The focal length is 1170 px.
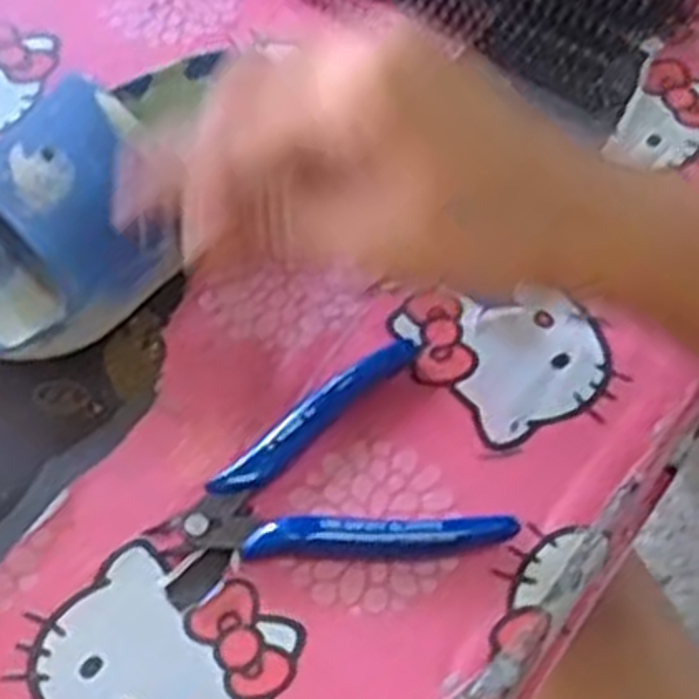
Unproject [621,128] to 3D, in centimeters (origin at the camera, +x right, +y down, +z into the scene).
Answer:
(11.7, -9.3, 52.4)

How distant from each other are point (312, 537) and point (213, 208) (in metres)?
0.128

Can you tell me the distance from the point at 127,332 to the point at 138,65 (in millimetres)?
148

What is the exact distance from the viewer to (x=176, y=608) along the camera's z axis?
386 mm

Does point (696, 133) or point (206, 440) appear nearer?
point (206, 440)

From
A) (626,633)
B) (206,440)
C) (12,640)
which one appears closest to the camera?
(12,640)

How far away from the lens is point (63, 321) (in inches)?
16.93

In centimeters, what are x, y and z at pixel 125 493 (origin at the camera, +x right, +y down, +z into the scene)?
(-7.9, 5.1, 41.0)

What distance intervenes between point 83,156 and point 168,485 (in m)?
0.123

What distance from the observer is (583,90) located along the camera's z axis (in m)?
0.536

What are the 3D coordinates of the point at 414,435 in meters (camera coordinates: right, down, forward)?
(0.024, 0.033, 0.432)

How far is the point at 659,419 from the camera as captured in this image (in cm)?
43.9

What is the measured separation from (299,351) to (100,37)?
196mm

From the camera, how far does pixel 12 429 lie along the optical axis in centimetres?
42.5

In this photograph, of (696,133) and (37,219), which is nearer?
(37,219)

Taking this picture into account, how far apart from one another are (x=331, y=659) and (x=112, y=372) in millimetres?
141

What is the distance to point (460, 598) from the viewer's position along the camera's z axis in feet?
1.288

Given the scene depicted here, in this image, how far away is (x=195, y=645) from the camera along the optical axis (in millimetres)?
380

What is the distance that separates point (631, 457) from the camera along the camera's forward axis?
432 mm

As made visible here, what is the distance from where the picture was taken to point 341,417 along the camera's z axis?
17.07 inches

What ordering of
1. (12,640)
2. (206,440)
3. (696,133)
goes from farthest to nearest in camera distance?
(696,133), (206,440), (12,640)

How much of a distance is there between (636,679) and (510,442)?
221 mm
